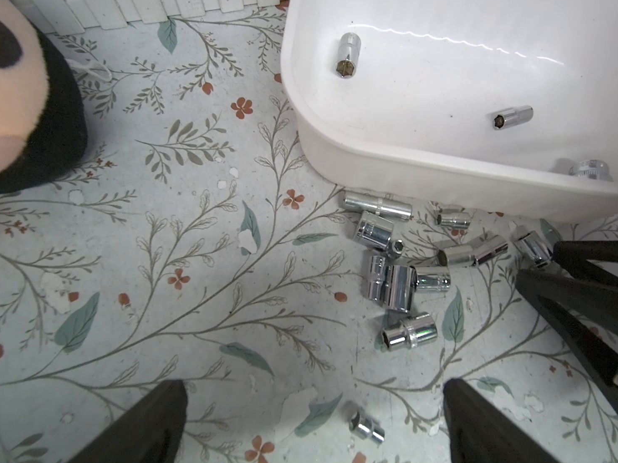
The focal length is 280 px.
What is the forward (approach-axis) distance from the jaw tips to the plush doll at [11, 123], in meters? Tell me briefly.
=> The gripper's remaining advance to be level with the plush doll at [11, 123] is 0.072 meters.
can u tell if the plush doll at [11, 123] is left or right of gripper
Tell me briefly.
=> Relative to the end effector, the plush doll at [11, 123] falls on the left.
